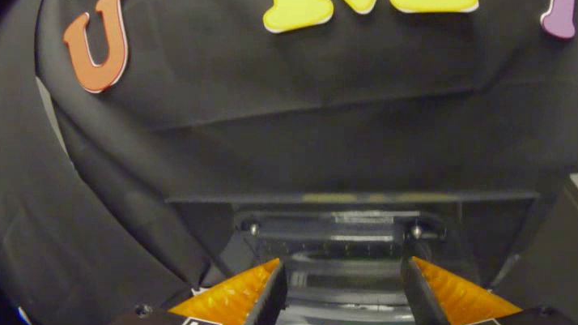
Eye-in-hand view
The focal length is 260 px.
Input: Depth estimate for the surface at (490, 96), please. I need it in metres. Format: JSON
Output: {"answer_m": 0.376}
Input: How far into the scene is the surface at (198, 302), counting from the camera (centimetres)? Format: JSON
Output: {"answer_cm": 9.9}
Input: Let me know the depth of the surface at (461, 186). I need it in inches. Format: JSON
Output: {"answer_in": 21.0}
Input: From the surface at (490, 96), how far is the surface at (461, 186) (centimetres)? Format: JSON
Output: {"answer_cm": 27.5}
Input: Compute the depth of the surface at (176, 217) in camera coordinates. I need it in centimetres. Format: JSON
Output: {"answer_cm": 83.0}
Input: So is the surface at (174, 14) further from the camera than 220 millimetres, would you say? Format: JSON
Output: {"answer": true}
